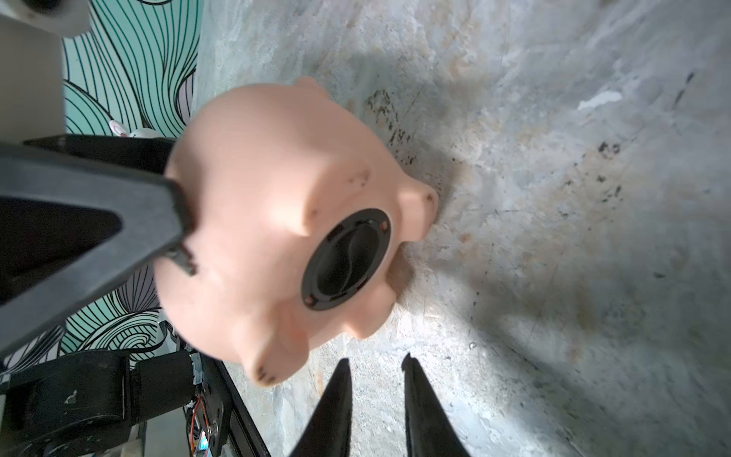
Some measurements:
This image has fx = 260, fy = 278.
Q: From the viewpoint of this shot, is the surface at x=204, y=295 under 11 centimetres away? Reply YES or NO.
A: YES
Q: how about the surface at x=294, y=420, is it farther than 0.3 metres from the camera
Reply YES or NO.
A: NO
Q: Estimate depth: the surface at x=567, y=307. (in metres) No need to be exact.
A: 0.09 metres
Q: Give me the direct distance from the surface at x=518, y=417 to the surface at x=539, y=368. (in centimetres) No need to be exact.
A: 2 centimetres
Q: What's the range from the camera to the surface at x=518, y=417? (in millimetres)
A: 103 millimetres
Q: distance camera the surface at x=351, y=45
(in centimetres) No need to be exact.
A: 18 centimetres
